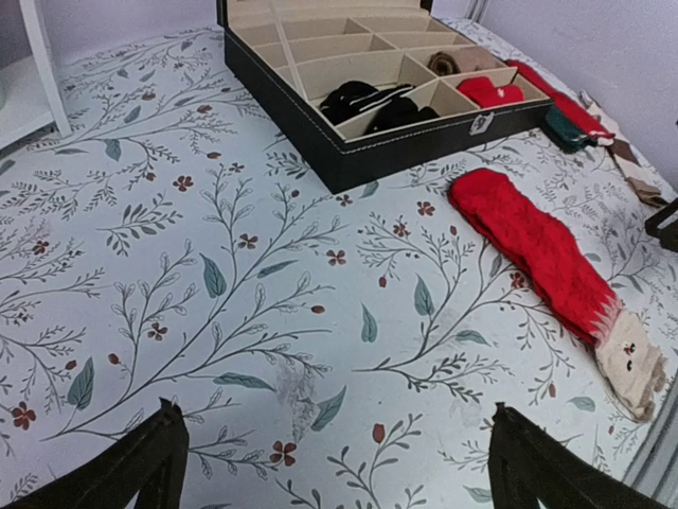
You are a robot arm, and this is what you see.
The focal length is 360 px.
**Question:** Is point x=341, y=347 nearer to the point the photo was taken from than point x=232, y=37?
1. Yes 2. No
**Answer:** 1

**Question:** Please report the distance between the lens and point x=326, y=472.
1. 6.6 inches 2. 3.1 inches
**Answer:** 1

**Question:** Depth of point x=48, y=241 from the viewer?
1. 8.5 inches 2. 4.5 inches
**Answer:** 1

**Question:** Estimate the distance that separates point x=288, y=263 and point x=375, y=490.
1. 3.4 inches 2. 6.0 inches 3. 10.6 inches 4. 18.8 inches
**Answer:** 2

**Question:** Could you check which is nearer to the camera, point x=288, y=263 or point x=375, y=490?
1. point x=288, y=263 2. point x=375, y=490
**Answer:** 2

